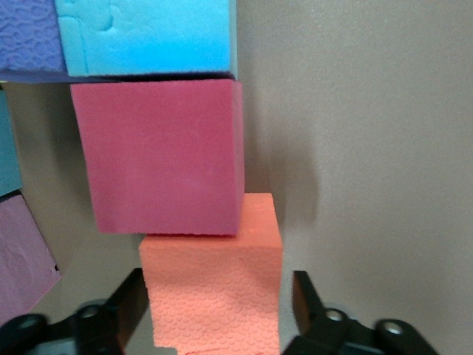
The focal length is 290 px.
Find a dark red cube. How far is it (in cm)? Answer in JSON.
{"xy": [160, 152], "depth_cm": 10.4}
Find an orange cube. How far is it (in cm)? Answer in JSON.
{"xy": [214, 280], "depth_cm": 11.9}
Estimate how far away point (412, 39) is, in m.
0.143
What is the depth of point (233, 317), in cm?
12.5
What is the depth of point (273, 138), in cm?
16.2
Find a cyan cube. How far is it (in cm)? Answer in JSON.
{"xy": [144, 33], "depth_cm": 9.5}
